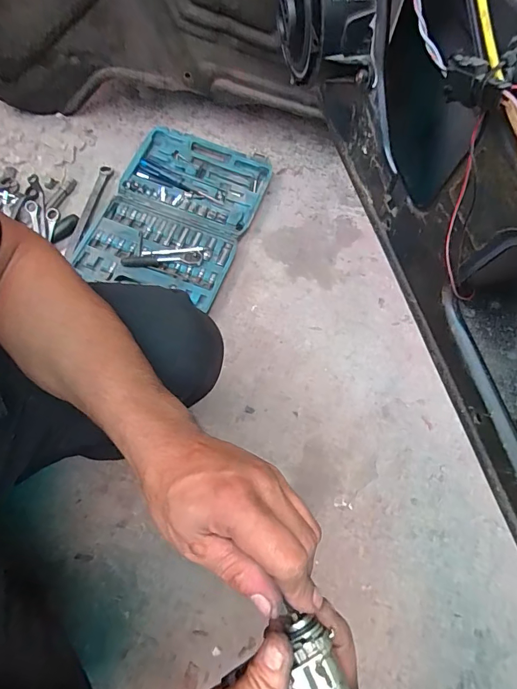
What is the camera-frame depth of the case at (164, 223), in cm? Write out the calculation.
Edge pixels: (73, 266), (269, 162)
Real span across the line of sight ≈ 46.1 cm
Span in pixels = √((269 - 73)² + (266 - 162)²) = 222 px
Focal length ≈ 410 px
Distance = focal length · real span / span in pixels = 410 · 46.1 / 222 = 85.1 cm
